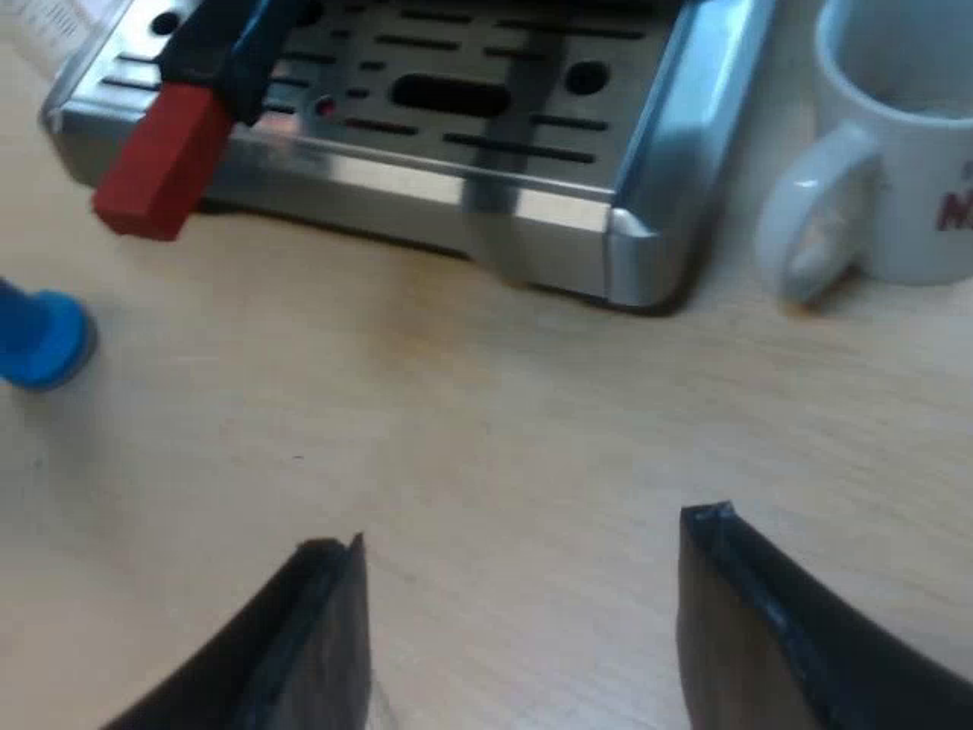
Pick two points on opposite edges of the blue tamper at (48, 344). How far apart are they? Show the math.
Real span ≈ 4.8 cm
Edges: (48, 291), (48, 388)
Apparent span = 388 − 291 = 97 px
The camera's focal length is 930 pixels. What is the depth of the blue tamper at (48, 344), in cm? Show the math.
Distance = focal length × real span / apparent span = 930 × 4.8 / 97 = 46.0 cm
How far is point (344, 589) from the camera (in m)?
0.110
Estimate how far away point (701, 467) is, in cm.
35.5
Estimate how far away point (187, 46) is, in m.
0.280
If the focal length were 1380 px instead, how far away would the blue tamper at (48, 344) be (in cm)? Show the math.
Distance = focal length × real span / apparent span = 1380 × 4.8 / 97 = 68.3 cm
